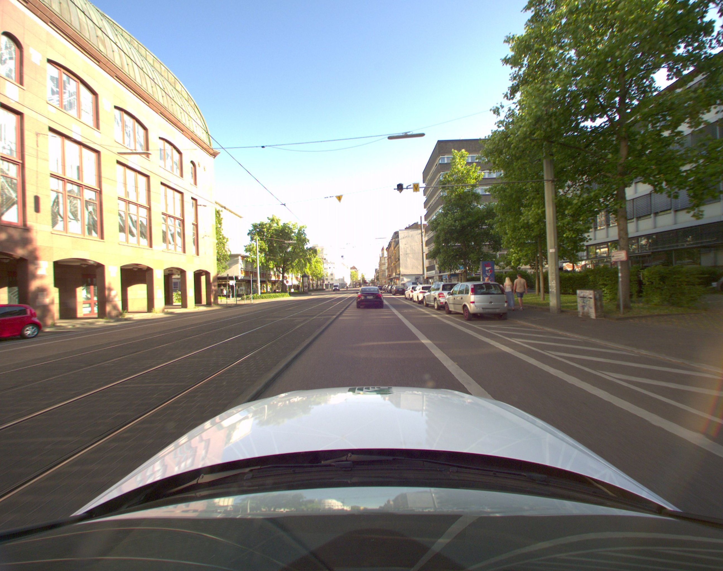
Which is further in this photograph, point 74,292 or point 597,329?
point 74,292

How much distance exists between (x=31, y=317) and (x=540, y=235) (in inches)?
970

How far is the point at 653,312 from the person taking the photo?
9.55m

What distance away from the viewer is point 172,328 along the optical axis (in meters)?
12.6

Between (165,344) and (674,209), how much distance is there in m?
33.1

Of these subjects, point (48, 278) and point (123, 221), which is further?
point (123, 221)

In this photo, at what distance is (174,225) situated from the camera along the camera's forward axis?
2342 cm

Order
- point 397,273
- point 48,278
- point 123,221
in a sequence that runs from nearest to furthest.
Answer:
point 48,278 < point 123,221 < point 397,273

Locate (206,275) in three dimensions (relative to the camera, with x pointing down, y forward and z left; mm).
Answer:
(-882, 27852, 16516)

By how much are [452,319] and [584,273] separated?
1230cm

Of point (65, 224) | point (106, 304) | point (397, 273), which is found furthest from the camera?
point (397, 273)

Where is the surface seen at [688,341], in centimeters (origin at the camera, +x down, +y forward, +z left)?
(130, 619, -737)

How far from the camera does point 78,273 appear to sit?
59.4 ft

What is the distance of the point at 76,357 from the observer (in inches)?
280

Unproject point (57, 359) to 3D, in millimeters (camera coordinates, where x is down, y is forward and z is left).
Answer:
(1906, 6902, 7891)

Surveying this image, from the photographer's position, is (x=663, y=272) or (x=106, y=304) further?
(x=106, y=304)

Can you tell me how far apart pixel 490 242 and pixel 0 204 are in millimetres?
33647

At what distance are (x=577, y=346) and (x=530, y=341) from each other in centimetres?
98

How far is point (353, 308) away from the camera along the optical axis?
58.5 feet

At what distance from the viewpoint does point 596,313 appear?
386 inches

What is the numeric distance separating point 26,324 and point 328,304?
1502 cm

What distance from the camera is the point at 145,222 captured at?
20.4m

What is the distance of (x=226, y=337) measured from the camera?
8.69 m
